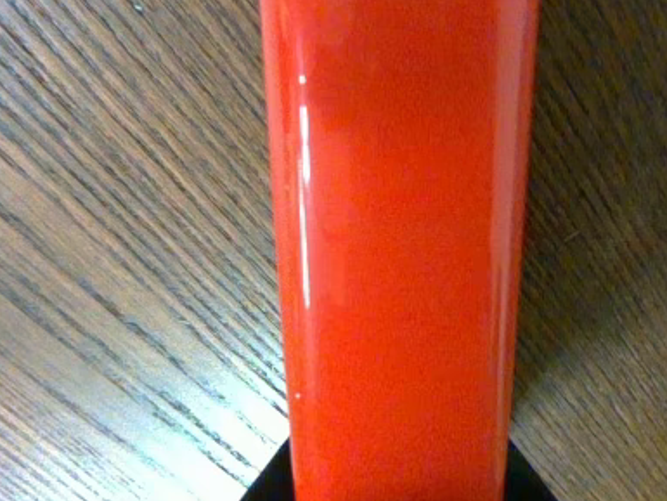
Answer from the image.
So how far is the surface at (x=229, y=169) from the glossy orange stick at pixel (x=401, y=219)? The estimated distance from the glossy orange stick at pixel (x=401, y=219) to the surface at (x=229, y=169) is 3.6 centimeters.
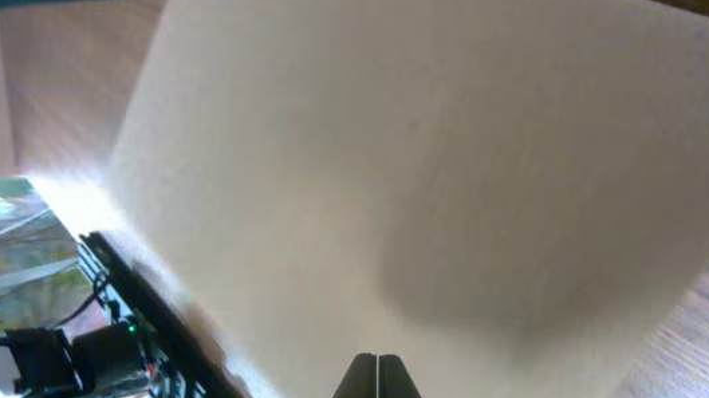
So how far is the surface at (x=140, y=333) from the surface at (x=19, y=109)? The estimated distance from the surface at (x=19, y=109) to the surface at (x=140, y=333) is 53.2 centimeters.
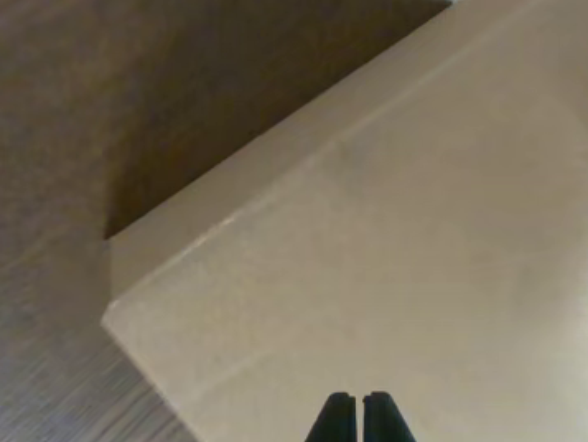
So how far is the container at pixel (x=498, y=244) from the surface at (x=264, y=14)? The estimated distance from the surface at (x=264, y=14) to the container at pixel (x=498, y=244) is 13.8 centimeters.
